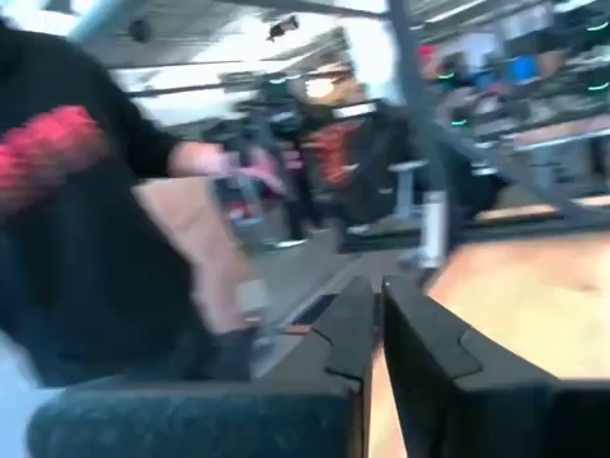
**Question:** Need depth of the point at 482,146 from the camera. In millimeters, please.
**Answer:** 735

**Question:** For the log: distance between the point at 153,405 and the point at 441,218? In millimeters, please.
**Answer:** 777

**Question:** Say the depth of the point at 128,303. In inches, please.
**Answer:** 22.2

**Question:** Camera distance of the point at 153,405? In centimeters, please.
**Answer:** 3.6

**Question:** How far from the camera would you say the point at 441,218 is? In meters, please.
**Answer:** 0.763

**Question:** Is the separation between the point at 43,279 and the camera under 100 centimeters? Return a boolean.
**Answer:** true

